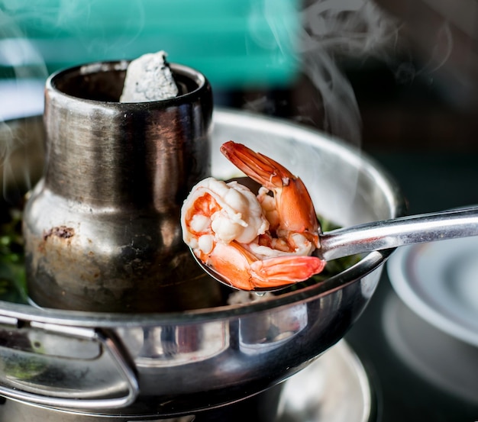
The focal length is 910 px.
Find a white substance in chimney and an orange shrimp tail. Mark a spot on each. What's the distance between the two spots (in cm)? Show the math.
White substance in chimney: at (149, 79), depth: about 47.2 cm
Orange shrimp tail: at (259, 269), depth: about 41.9 cm
Offset in the image plane: about 11.0 cm
Depth offset = 47.2 - 41.9 = 5.3 cm
Total distance = sqrt(offset in the image plane^2 + depth offset^2) = sqrt(11.0^2 + 5.3^2) = 12.2 cm
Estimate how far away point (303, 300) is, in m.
0.39
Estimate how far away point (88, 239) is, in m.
0.46
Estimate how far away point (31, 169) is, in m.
0.62
